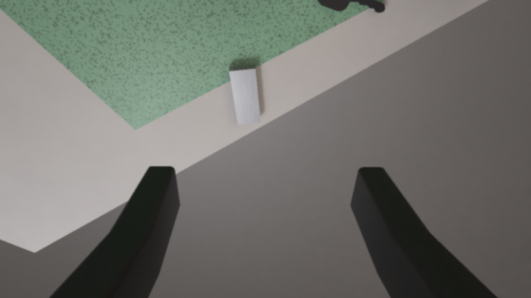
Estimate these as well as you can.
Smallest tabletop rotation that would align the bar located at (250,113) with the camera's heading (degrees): 1
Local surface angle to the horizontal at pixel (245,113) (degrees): 0
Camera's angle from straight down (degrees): 45
